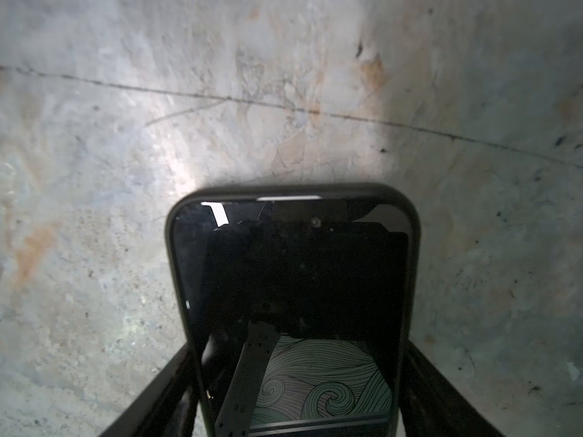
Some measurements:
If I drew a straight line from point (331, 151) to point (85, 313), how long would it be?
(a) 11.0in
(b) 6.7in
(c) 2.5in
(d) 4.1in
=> (d)
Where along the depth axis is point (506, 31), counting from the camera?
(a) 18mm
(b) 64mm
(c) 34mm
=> (b)
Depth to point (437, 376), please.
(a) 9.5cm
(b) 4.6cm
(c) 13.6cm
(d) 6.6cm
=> (d)
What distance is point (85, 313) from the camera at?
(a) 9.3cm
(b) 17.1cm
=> (a)
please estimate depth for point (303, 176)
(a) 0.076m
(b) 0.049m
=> (a)
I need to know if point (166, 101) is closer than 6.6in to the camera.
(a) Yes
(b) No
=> (a)
